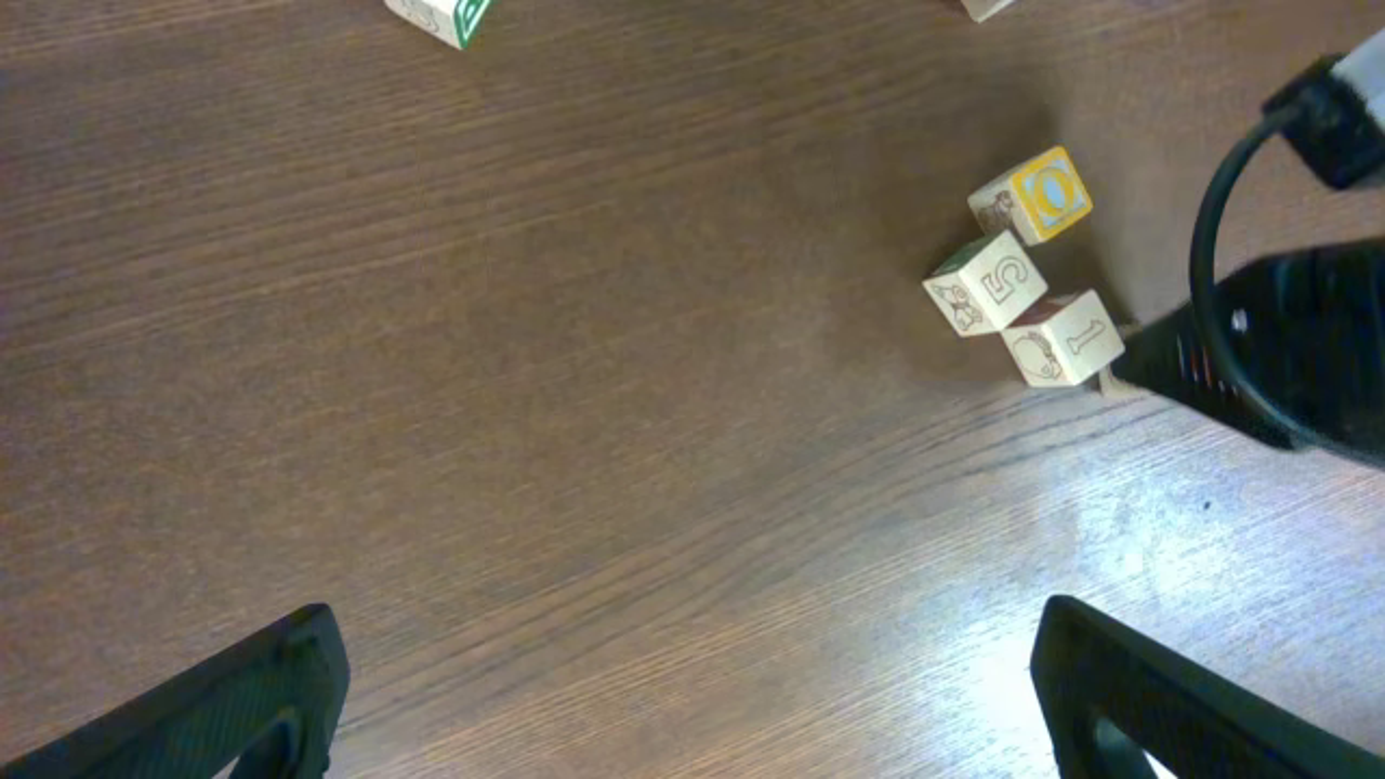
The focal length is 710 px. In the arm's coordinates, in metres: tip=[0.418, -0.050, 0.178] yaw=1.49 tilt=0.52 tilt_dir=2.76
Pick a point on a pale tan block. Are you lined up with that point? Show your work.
Pale tan block: at (987, 284)
Where the gripper would land: (612, 492)
Offset right in the picture ≈ 0.148 m
Offset up in the picture ≈ 0.085 m
Picture right, in the arm's axes = (cos(yaw), sin(yaw)) = (cos(1.49), sin(1.49)) = (0.081, 0.997)
Picture up, in the arm's axes = (-sin(yaw), cos(yaw)) = (-0.997, 0.081)
Move = offset right · picture right + offset up · picture up = 0.148 · (0.081, 0.997) + 0.085 · (-0.997, 0.081) = (-0.073, 0.154) m
Goal = tip + move = (0.418, -0.050) + (-0.073, 0.154) = (0.345, 0.104) m
Length of the move = √((-0.073)² + 0.154²) = 0.170 m
Lined up (within 0.02 m)? 0.170 ≥ 0.02, so no
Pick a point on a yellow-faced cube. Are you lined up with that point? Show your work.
Yellow-faced cube: at (1035, 202)
Where the gripper would land: (612, 492)
Offset right in the picture ≈ 0.169 m
Offset up in the picture ≈ 0.120 m
Picture right, in the arm's axes = (cos(yaw), sin(yaw)) = (cos(1.49), sin(1.49)) = (0.081, 0.997)
Picture up, in the arm's axes = (-sin(yaw), cos(yaw)) = (-0.997, 0.081)
Move = offset right · picture right + offset up · picture up = 0.169 · (0.081, 0.997) + 0.120 · (-0.997, 0.081) = (-0.106, 0.178) m
Goal = tip + move = (0.418, -0.050) + (-0.106, 0.178) = (0.312, 0.128) m
Length of the move = √((-0.106)² + 0.178²) = 0.207 m
Lined up (within 0.02 m)? 0.207 ≥ 0.02, so no
